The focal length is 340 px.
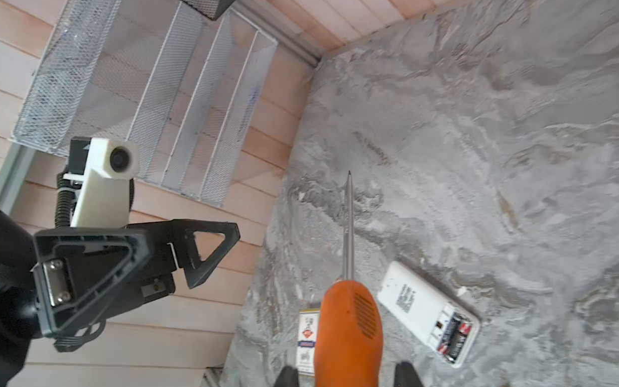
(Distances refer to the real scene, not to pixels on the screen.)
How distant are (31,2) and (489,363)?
2.687 feet

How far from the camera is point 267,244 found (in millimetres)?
735

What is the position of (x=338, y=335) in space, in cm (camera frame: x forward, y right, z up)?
(9.5, 0.9, -3.7)

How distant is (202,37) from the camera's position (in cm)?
68.4

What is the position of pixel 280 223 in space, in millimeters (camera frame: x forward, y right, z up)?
(716, -57, -59)

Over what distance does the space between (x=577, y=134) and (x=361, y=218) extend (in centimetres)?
29.5

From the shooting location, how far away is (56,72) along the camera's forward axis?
0.509m

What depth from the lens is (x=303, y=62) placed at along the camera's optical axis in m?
0.852

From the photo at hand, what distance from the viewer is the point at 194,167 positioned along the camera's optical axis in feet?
2.225

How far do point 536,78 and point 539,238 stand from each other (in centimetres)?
17.0

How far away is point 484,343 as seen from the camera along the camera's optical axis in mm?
319

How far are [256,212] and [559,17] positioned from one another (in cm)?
66.2

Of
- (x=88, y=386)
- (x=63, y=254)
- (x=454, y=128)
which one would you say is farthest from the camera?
(x=88, y=386)

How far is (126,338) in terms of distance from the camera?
70.4cm

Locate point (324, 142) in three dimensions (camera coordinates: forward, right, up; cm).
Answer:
(67.4, 3.1, 9.5)

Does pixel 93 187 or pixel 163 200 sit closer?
pixel 93 187

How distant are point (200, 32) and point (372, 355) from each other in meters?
0.706

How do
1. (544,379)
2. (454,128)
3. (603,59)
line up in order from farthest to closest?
(454,128), (603,59), (544,379)

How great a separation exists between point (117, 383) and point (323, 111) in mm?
655

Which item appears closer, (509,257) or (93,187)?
(93,187)

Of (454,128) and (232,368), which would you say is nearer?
(454,128)

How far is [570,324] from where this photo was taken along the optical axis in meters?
0.266

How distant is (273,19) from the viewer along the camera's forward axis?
0.763 m
